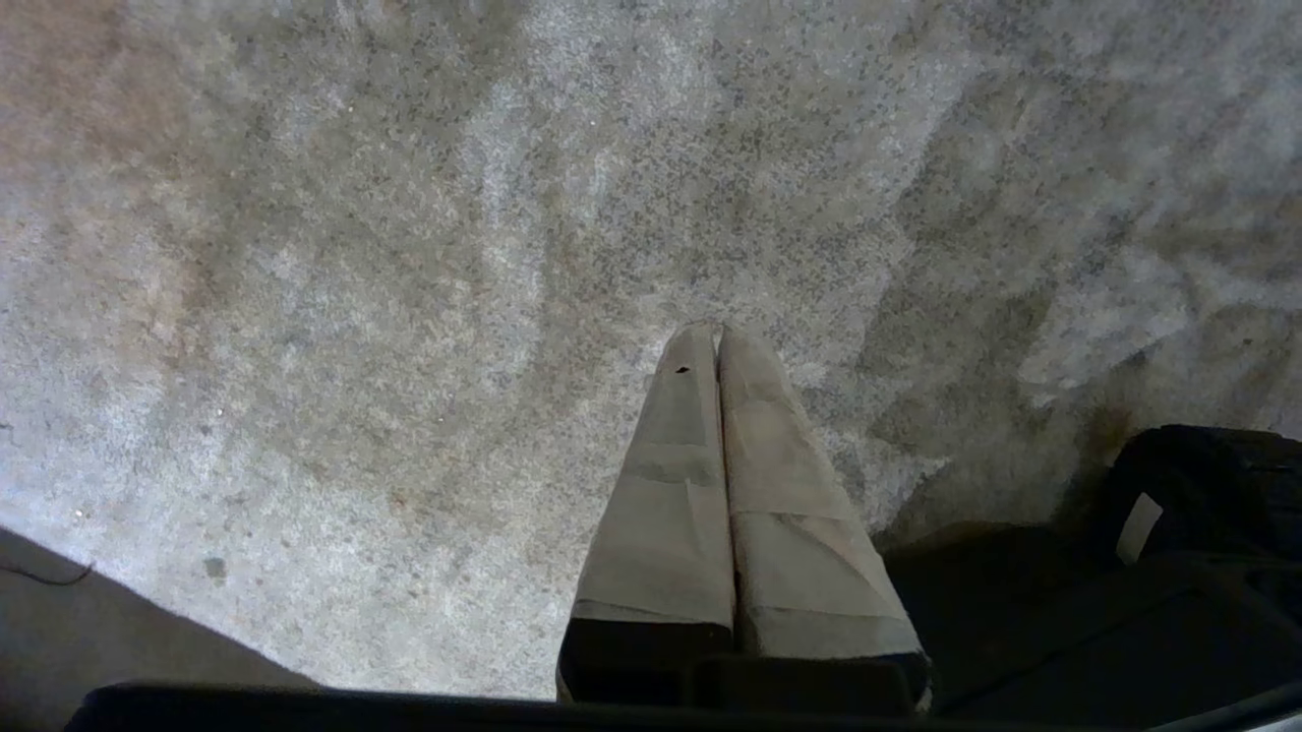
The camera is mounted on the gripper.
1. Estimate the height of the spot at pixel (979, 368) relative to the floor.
0.0 centimetres
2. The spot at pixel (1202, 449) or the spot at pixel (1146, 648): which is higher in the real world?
the spot at pixel (1146, 648)
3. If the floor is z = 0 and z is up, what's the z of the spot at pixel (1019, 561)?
3.4 centimetres
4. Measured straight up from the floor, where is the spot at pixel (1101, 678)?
20.7 centimetres
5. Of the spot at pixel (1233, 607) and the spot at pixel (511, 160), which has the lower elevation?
the spot at pixel (511, 160)
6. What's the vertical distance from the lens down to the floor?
41.4 centimetres
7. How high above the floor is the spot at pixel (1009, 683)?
19.3 centimetres
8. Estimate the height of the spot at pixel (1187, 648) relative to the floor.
21.0 centimetres
